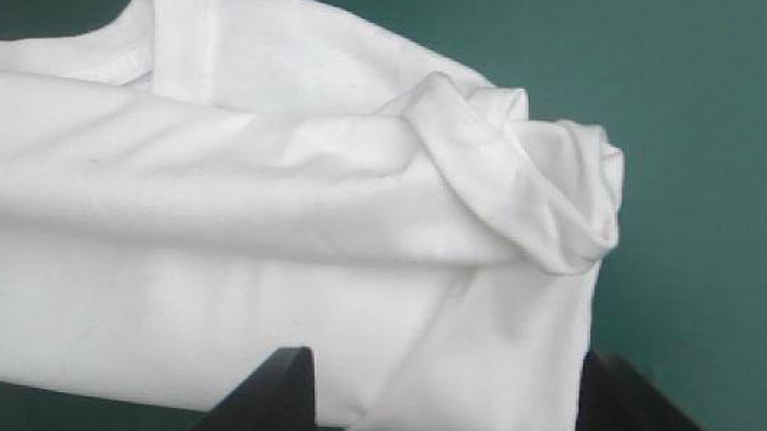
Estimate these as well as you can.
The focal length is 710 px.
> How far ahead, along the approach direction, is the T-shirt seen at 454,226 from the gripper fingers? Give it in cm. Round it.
Still 10cm.
